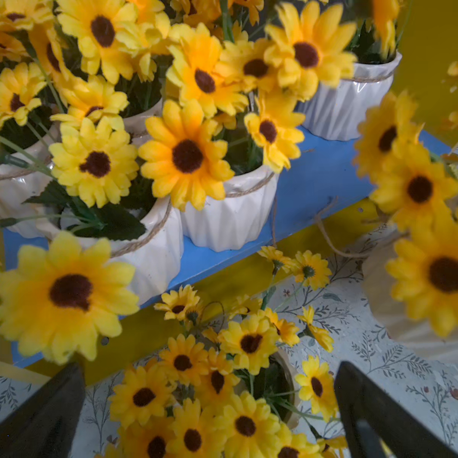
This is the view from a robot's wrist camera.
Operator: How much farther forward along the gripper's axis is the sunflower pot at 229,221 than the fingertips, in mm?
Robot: About 111 millimeters along the axis.
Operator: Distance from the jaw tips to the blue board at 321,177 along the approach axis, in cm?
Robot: Estimated 21.6 centimeters.
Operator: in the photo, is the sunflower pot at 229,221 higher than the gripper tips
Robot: Yes.
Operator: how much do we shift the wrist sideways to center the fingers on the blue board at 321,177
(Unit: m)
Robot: Best guess: 0.126 meters right.
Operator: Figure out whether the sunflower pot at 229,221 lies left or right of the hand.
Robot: Right, judging by the image.
